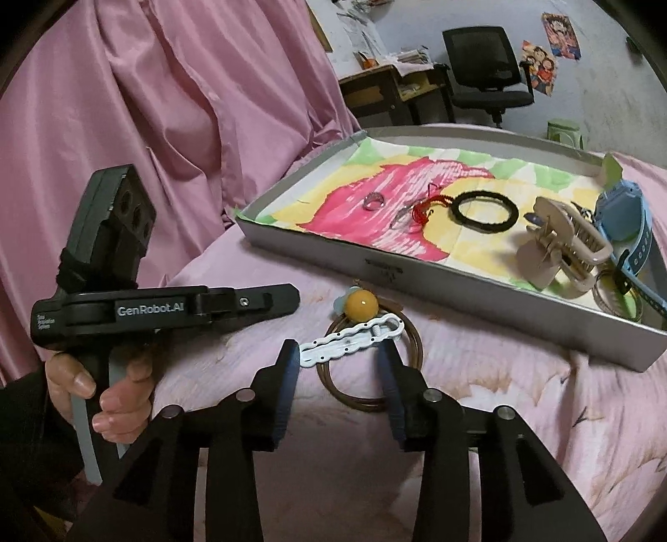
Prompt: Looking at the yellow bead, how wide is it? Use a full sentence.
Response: The real width of the yellow bead is roughly 0.02 m.

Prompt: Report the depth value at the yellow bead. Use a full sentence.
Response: From the viewpoint of this photo, the yellow bead is 0.13 m away.

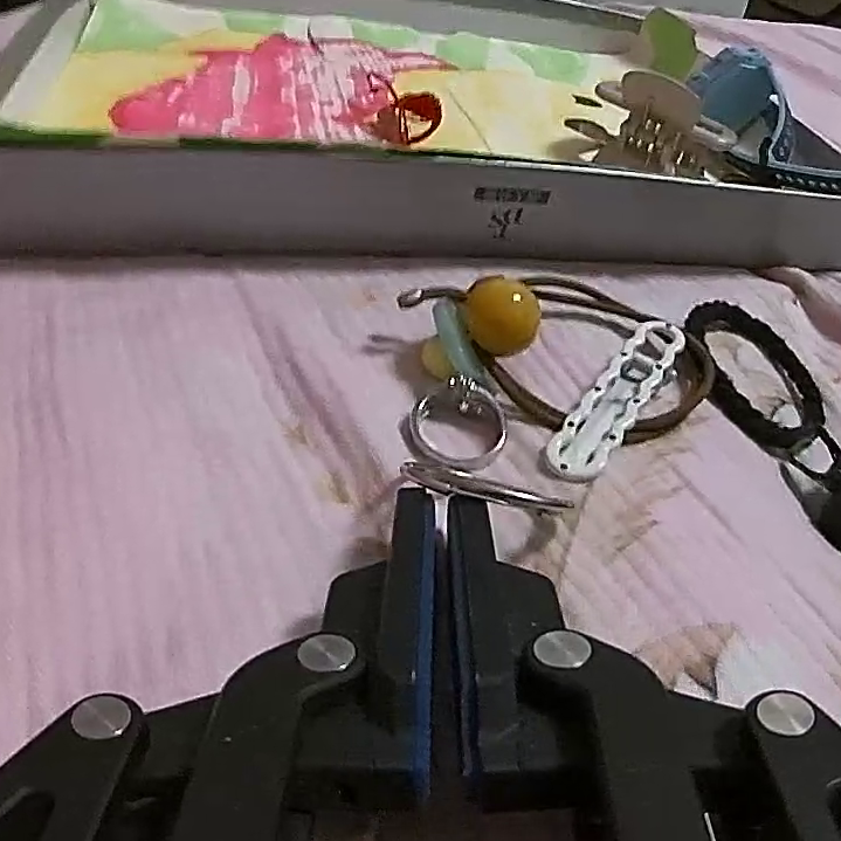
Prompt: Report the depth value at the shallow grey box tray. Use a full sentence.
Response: From the viewpoint of this photo, the shallow grey box tray is 0.17 m away.

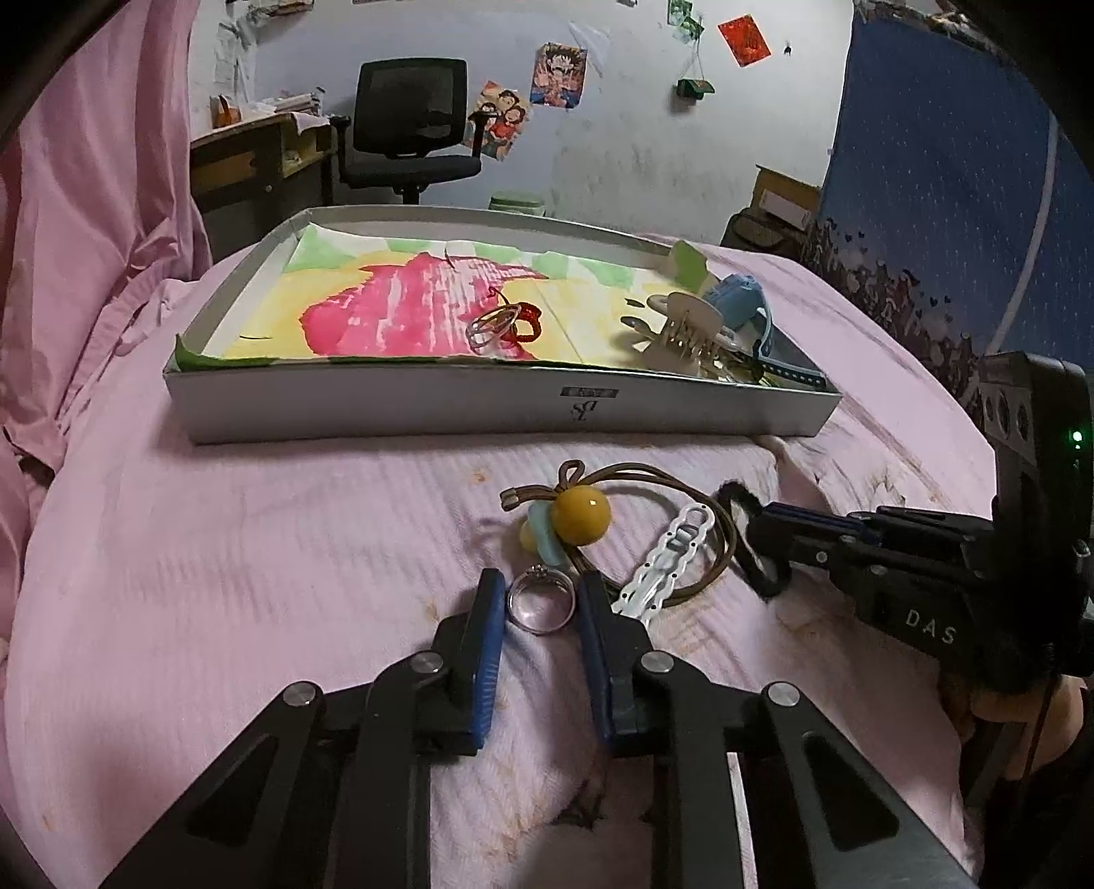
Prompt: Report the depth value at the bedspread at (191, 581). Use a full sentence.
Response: From the viewpoint of this photo, the bedspread is 0.09 m away.

